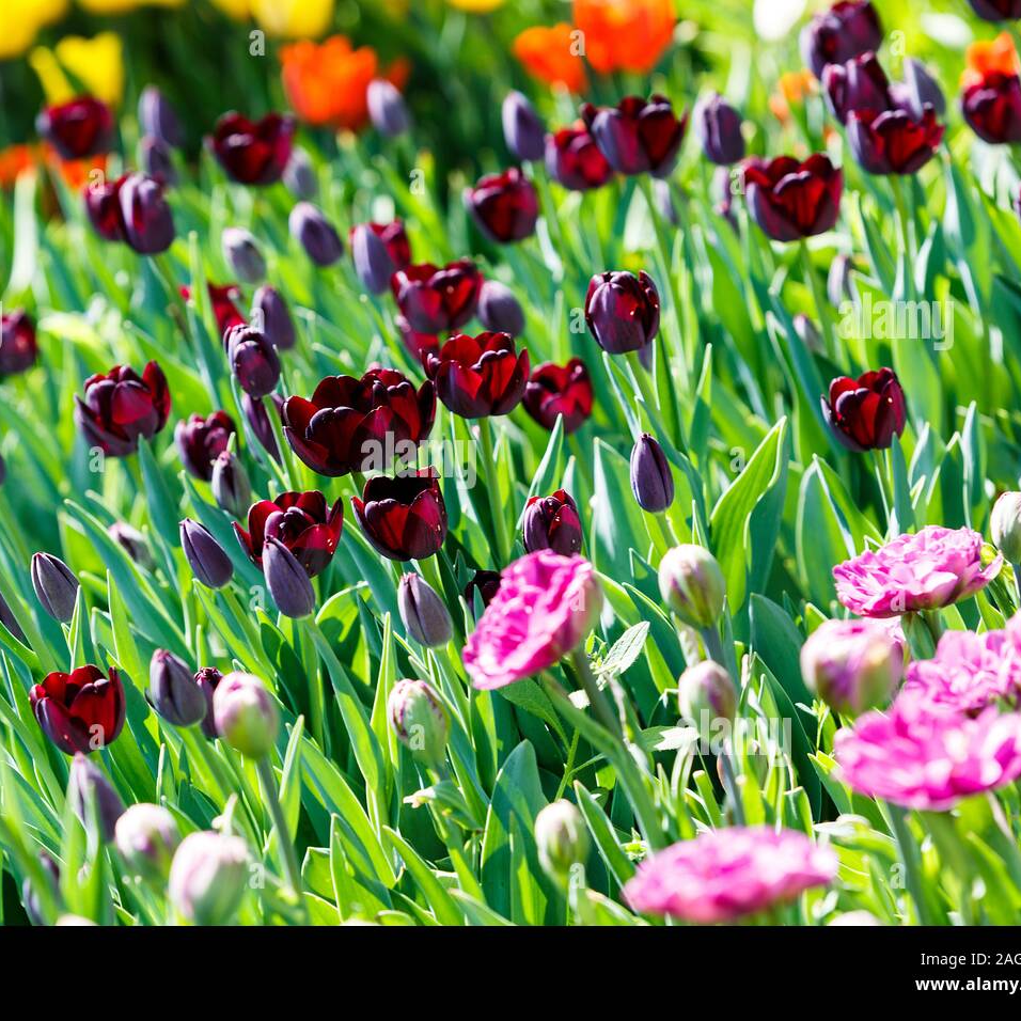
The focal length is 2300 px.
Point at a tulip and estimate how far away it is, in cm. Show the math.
Location: (79, 708)
Edges: (29, 703), (123, 708)
Apparent size = √((123 - 29)² + (708 - 703)²) = 94 px
True size ≈ 5.1 cm
Depth = focal length · true size / apparent size = 2300 · 5.1 / 94 = 124.8 cm
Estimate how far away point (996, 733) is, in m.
0.98
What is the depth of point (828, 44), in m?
1.76
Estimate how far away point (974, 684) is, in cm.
104.5
